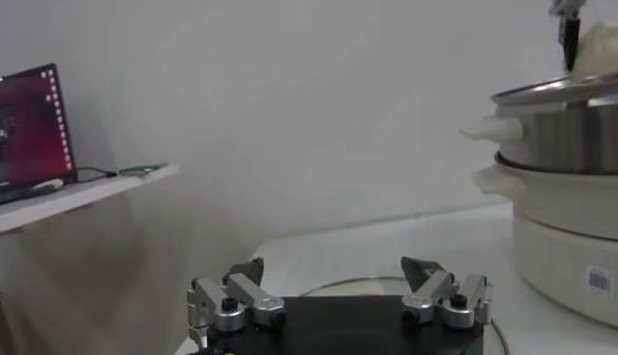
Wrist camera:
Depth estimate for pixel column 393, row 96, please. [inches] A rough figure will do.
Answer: The depth is 26 inches.
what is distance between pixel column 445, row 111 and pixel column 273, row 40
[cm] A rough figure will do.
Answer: That's roughly 36 centimeters.
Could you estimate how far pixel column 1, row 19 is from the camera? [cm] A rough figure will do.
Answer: Maybe 81 centimeters.
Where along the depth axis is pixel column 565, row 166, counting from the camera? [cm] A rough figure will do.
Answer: Close to 29 centimeters.
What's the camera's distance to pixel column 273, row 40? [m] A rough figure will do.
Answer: It's roughly 0.69 meters from the lens.
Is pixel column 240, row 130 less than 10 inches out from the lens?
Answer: no
